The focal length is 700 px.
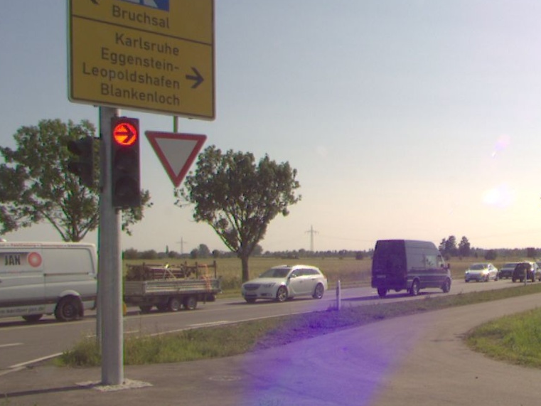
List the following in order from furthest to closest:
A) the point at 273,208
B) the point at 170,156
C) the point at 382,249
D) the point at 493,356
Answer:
the point at 273,208 → the point at 382,249 → the point at 493,356 → the point at 170,156

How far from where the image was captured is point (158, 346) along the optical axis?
12595 mm

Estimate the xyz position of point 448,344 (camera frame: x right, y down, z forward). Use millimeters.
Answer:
(4004, 3061, 15207)

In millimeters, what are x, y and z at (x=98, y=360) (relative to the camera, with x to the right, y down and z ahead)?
(-2738, 2476, 11871)

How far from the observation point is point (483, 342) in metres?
15.0

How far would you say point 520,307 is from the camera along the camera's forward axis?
26135 mm

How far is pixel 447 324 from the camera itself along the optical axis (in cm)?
1981

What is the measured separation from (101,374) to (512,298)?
24405mm

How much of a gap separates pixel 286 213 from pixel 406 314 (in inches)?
1060

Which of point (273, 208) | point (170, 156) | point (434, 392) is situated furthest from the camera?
point (273, 208)

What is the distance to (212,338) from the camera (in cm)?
1522

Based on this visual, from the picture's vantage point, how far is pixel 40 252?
21352 mm

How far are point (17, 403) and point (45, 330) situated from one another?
10.6m

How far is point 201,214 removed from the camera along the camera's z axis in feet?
173

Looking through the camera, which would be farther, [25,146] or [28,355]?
[25,146]

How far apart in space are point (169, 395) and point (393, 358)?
4965 millimetres

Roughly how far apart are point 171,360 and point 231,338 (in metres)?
3.24

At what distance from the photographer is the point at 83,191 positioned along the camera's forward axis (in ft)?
130

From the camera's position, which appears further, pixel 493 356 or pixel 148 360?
pixel 493 356

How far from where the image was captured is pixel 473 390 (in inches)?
364

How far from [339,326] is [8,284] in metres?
9.08

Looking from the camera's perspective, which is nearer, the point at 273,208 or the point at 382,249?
the point at 382,249

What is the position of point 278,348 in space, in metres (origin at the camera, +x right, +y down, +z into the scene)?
(0.18, 2.88, 14.42)
